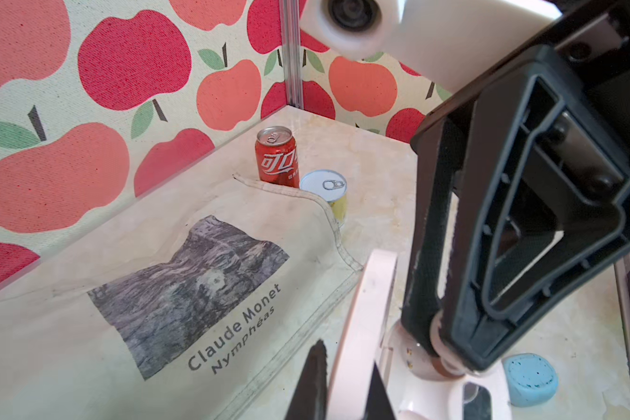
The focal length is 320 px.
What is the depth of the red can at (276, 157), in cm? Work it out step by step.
Actual span ≈ 8.7 cm
Edge pixels: (273, 126), (279, 184)
Span in pixels = √((279 − 273)² + (184 − 126)²) = 58 px
Distance from the camera = focal length × actual span / span in pixels = 320 × 8.7 / 58 = 48.0 cm
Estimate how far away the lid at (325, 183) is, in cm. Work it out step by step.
Actual span ≈ 7.0 cm
Edge pixels: (305, 174), (345, 193)
Span in pixels = √((345 − 305)² + (193 − 174)²) = 44 px
Distance from the camera = focal length × actual span / span in pixels = 320 × 7.0 / 44 = 50.9 cm
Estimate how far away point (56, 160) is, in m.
0.466
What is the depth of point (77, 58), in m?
0.457
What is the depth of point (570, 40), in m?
0.091
